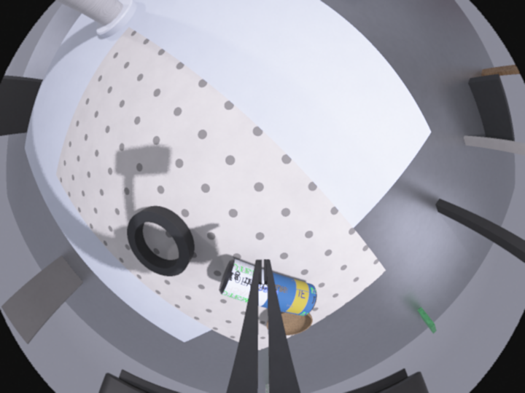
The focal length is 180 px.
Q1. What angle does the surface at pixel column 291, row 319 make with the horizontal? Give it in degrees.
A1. 1

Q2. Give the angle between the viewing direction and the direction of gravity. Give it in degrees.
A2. 15

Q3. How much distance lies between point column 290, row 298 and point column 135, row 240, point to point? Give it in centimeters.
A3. 23.6

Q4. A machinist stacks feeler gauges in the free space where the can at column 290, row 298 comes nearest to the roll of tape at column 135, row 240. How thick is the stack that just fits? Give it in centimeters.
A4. 5.2

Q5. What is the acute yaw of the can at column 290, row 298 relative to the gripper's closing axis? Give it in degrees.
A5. 25

